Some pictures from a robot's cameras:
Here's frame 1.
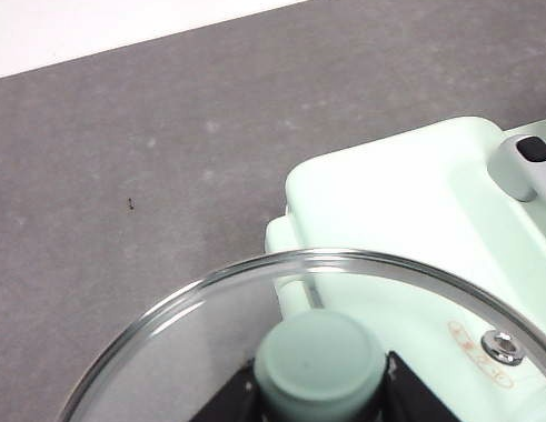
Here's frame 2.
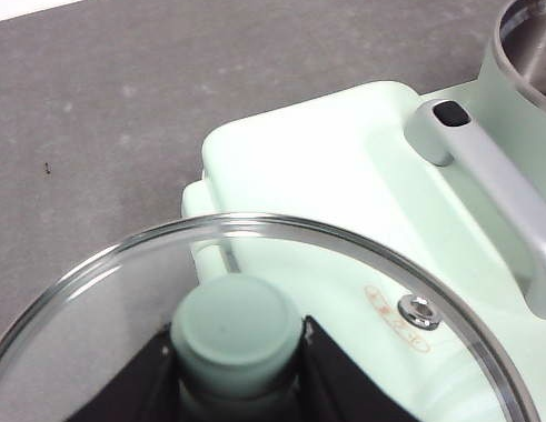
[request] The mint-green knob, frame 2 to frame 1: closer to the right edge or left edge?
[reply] right edge
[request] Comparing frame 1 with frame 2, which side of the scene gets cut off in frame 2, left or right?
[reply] left
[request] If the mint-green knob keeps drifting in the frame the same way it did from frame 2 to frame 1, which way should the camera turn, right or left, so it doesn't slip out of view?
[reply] right
